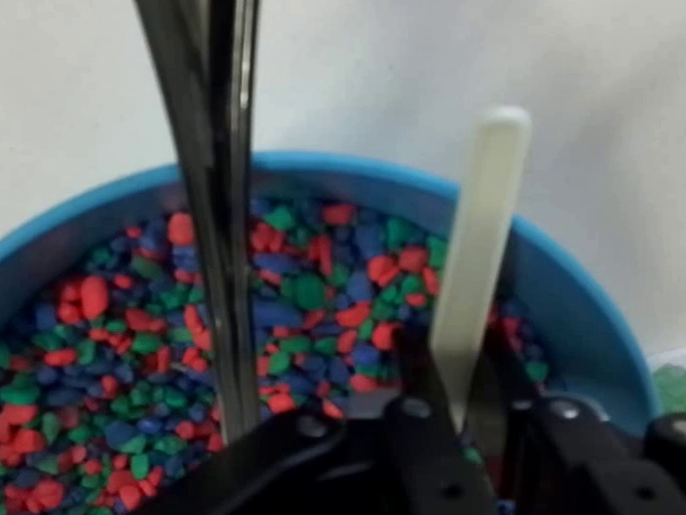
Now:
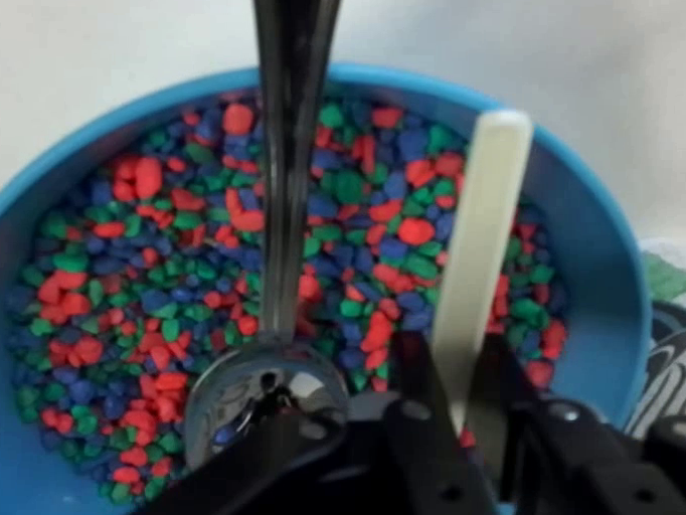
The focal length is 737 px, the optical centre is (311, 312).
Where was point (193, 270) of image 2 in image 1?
[161, 398]
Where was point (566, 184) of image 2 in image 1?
[542, 274]
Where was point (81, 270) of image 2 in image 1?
[32, 402]
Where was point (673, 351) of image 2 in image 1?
out of view
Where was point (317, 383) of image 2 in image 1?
hidden
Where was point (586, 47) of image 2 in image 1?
[565, 147]
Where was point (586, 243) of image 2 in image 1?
[580, 342]
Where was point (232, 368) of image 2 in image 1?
hidden
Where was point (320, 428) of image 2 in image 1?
on the gripper
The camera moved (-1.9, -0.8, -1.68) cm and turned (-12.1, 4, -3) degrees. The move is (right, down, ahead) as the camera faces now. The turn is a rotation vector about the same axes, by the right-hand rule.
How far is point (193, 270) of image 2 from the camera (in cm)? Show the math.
Match in image 1: (161, 398)
Lens distortion: small
Without the rotation = (161, 398) rotated by (12.1, -4, 3) degrees = (106, 232)
Parallax in x = 106 - 193 = -87 px
Pixels from centre = 106 - 311 = -205 px
Depth = (focal length · move right - pixels from centre · move ahead) / parallax = (737 · (-1.9) - (-205) · (-1.68)) / (-87) = (-1400.3 - 344.4) / (-87) = -1744.7 / (-87) = 20.1 cm
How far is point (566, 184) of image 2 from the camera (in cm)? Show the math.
Match in image 1: (542, 274)
Lens distortion: small
Without the rotation = (542, 274) rotated by (12.1, -4, 3) degrees = (499, 127)
Parallax in x = 499 - 566 = -67 px
Pixels from centre = 499 - 311 = 188 px
Depth = (focal length · move right - pixels from centre · move ahead) / parallax = (737 · (-1.9) - 188 · (-1.68)) / (-67) = (-1400.3 - (-315.84)) / (-67) = -1084.46 / (-67) = 16.2 cm
